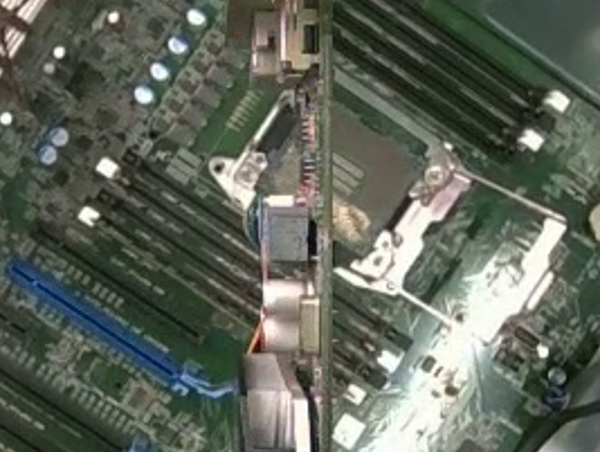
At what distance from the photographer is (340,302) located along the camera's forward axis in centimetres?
40.0

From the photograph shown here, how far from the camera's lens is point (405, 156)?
402 mm

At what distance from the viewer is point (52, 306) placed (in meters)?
0.39

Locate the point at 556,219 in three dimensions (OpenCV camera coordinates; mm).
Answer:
(102, -2, 361)

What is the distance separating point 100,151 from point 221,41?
7.3 cm

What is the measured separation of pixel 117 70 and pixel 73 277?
3.70 inches

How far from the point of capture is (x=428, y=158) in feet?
1.32

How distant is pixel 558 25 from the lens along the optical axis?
35.9cm

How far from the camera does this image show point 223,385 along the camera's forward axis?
15.23 inches

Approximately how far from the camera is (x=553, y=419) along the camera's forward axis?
404mm

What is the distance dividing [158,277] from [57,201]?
5.6 centimetres

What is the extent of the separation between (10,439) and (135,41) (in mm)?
186

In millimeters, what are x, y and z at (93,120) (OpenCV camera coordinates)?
(-92, -47, 390)

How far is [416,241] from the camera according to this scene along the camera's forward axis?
1.299 feet

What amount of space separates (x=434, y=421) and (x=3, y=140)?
9.13 inches

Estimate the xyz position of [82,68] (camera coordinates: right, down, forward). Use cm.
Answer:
(-9.7, -6.9, 38.8)

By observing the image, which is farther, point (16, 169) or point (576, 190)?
point (576, 190)

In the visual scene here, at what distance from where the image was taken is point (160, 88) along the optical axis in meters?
0.39

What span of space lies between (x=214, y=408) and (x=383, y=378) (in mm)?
76
